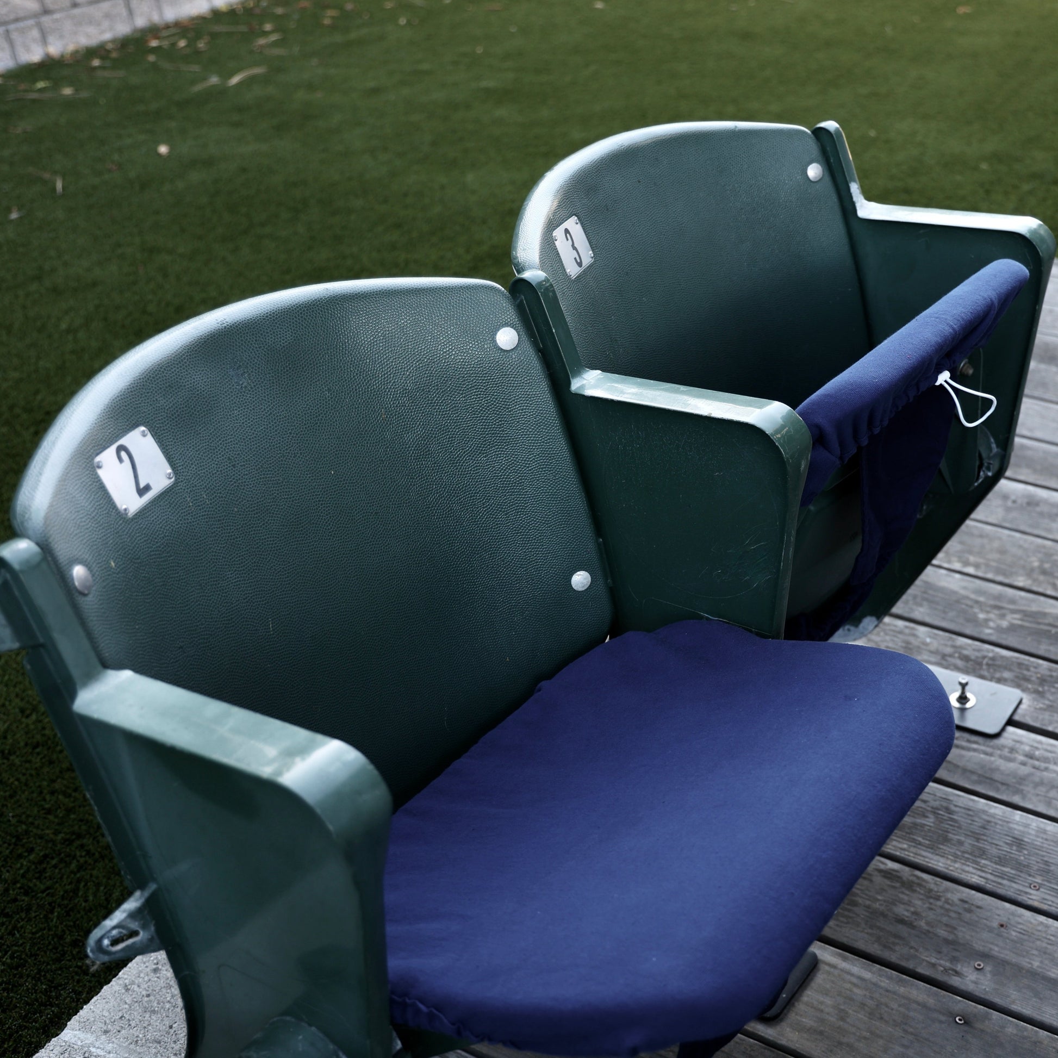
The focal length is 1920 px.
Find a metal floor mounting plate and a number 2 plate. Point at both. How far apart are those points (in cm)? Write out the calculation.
Metal floor mounting plate: at (985, 702), depth ≈ 204.9 cm
Number 2 plate: at (134, 471), depth ≈ 133.9 cm
Gap in the image plane ≈ 79.5 cm
Depth gap = 204.9 - 133.9 = 71.0 cm
Straight-line distance = √(gap in the image plane² + depth gap²) = √(79.5² + 71.0²) = 106.6 cm
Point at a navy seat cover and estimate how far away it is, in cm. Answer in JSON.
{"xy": [897, 425], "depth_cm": 168.6}
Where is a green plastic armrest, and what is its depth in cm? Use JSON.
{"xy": [906, 291], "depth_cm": 191.0}
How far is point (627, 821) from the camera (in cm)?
140.9
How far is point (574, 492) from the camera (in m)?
1.586
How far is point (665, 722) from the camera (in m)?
1.515
